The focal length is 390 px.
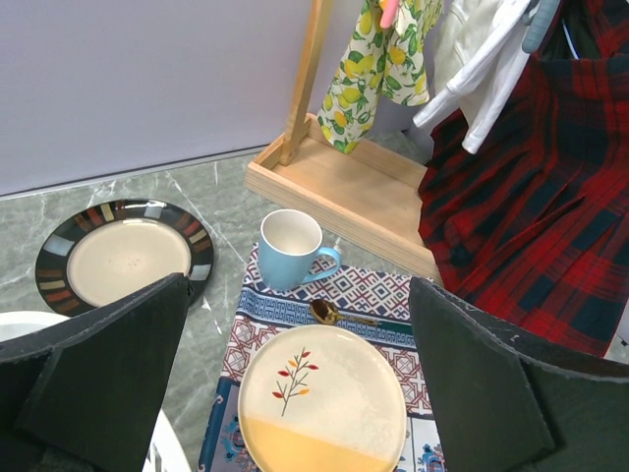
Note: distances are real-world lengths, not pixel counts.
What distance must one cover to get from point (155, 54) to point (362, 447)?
0.601 m

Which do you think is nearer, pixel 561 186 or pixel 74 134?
pixel 561 186

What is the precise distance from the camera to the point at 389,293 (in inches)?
24.09

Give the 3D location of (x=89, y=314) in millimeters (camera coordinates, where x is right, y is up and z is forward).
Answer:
(-59, -20, 100)

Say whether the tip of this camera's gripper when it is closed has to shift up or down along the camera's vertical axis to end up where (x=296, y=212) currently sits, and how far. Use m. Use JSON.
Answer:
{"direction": "up", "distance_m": 0.054}

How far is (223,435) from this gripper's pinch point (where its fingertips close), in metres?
0.355

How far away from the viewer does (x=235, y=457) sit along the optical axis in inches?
16.33

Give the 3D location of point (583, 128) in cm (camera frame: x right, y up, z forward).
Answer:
(28.8, 11.8, 40.6)

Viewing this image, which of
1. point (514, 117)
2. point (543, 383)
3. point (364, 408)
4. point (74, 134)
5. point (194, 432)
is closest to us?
point (543, 383)

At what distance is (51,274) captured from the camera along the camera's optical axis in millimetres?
492

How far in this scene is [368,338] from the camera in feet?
1.806

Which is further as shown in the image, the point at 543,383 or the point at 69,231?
the point at 69,231

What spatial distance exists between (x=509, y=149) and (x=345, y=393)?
40.5cm

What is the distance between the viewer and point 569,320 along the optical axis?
0.405 m

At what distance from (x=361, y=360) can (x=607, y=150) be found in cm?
36.9

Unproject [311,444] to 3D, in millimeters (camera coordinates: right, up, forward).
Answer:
(-2, -236, 438)

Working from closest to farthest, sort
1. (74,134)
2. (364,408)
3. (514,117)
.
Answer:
(364,408), (514,117), (74,134)

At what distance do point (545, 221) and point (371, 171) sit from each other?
16.93 inches

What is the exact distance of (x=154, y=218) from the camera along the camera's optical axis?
1.943 ft

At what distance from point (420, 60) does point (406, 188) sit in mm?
389

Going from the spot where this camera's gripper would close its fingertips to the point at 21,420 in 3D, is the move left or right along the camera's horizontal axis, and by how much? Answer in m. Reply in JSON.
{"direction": "left", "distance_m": 0.044}

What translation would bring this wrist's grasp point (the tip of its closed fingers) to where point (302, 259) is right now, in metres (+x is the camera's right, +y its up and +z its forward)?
(-0.008, -0.009, 0.352)

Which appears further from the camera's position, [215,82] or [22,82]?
[215,82]

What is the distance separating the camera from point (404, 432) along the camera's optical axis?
46.3cm

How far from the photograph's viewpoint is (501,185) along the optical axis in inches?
21.61

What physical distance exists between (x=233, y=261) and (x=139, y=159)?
26.9 centimetres

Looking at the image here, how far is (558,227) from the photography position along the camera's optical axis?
400 mm
